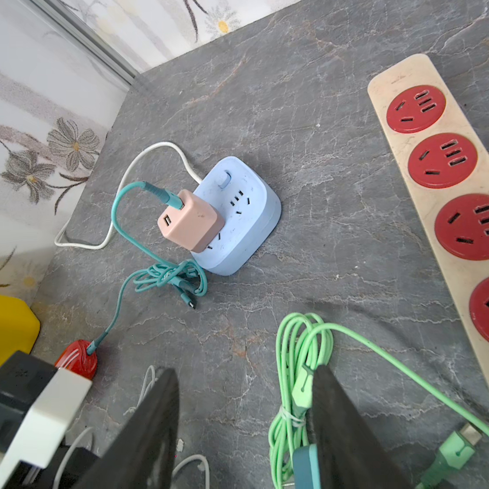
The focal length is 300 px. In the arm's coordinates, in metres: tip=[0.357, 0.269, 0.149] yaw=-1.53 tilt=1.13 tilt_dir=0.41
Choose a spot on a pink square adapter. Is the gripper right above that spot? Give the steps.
Pink square adapter: pixel (190, 222)
Where the gripper would land: (371, 399)
Gap right in the image: about -0.103 m
Gap up in the image: about 0.123 m
Image right, in the arm's axes = (cos(yaw), sin(yaw)) = (cos(-1.53), sin(-1.53)) = (0.041, -0.999)
Image up, in the arm's axes = (-sin(yaw), cos(yaw)) = (0.999, 0.041)
Move = gap right * image right + gap up * image up = -0.103 * (0.041, -0.999) + 0.123 * (0.999, 0.041) = (0.119, 0.108) m
Goal = tip + move = (0.357, 0.269) + (0.119, 0.108) = (0.476, 0.377) m
Length of the move = sqrt(0.119^2 + 0.108^2) = 0.161 m
Lined up (within 0.02 m)? 0.161 >= 0.02, so no
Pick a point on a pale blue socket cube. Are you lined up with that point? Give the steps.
Pale blue socket cube: pixel (246, 218)
Where the gripper would land: (371, 399)
Gap right in the image: about -0.071 m
Gap up in the image: about 0.134 m
Image right, in the arm's axes = (cos(yaw), sin(yaw)) = (cos(-1.53), sin(-1.53)) = (0.041, -0.999)
Image up, in the arm's axes = (-sin(yaw), cos(yaw)) = (0.999, 0.041)
Move = gap right * image right + gap up * image up = -0.071 * (0.041, -0.999) + 0.134 * (0.999, 0.041) = (0.131, 0.076) m
Goal = tip + move = (0.357, 0.269) + (0.131, 0.076) = (0.488, 0.345) m
Length of the move = sqrt(0.131^2 + 0.076^2) = 0.151 m
Lined up (within 0.02 m)? 0.151 >= 0.02, so no
